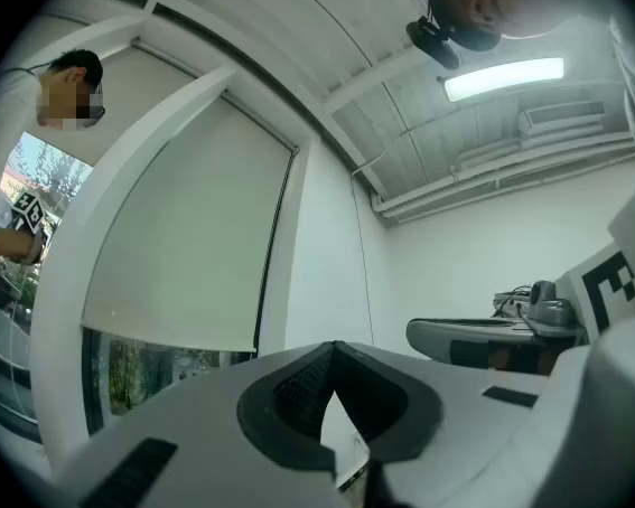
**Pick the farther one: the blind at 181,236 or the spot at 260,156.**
The spot at 260,156.

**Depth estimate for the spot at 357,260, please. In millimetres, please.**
1254 mm.

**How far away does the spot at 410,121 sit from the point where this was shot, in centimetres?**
119.8 cm.

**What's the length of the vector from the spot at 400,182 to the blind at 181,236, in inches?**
85.0 in.

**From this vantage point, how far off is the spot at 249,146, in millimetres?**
967 mm.

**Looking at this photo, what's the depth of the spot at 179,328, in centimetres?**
50.2 cm.

